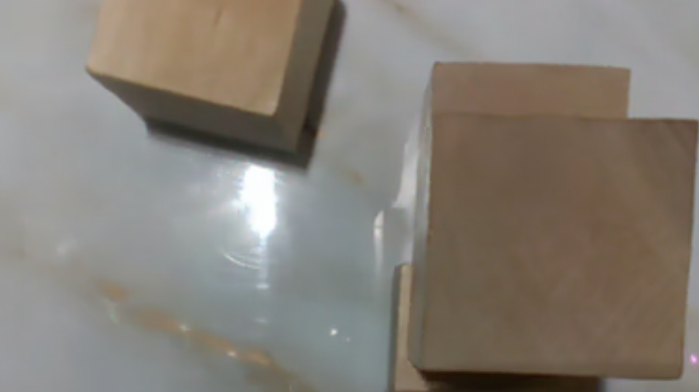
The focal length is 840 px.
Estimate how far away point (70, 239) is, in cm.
30.4
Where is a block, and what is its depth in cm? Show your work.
Location: (556, 198)
Edges: (549, 374), (557, 117)
Size in the image = sqrt((557 - 549)^2 + (374 - 117)^2) = 257 px
True size ≈ 5.7 cm
Distance from the camera = focal length * true size / size in the image = 840 * 5.7 / 257 = 18.6 cm
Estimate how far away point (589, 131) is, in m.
0.186
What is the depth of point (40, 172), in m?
0.303
